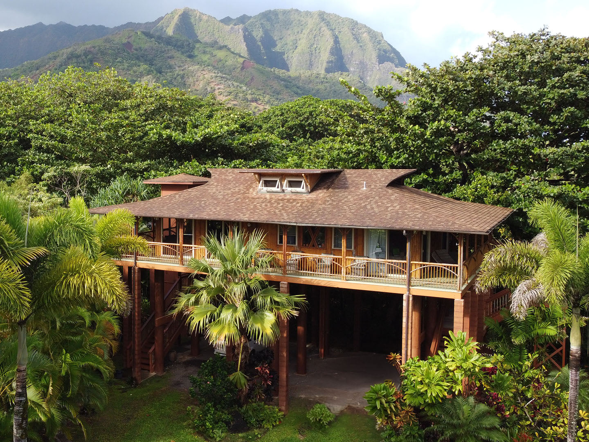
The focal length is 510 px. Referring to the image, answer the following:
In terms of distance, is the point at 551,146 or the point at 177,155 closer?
the point at 551,146

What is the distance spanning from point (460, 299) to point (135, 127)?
30.0 m

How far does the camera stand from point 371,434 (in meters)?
17.6

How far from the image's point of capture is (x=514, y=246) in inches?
624

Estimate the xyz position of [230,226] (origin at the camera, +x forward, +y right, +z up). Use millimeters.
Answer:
(22141, -2800, -240)

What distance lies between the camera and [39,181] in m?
36.5

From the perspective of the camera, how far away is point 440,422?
15867 millimetres

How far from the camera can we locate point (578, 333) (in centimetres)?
1398

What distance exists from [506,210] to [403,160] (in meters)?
6.96

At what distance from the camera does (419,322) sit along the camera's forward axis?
1778cm

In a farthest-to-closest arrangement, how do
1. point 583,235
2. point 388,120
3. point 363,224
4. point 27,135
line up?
point 27,135 → point 388,120 → point 583,235 → point 363,224

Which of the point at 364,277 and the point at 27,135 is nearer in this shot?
the point at 364,277

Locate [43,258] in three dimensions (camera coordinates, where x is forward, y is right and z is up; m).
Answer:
(12.26, -6.04, -0.90)

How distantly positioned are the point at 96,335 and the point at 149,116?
2847 cm

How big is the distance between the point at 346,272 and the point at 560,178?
1383 cm

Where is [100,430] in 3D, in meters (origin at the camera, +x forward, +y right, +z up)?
(17.81, -6.79, -7.33)

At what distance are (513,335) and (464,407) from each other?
4517mm

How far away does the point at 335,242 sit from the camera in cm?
2080

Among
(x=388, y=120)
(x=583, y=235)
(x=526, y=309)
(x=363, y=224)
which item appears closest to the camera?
(x=526, y=309)

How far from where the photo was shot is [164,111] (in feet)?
144

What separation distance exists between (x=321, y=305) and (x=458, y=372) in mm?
9597

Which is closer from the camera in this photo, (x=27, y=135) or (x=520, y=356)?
(x=520, y=356)

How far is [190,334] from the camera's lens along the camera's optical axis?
24547 millimetres
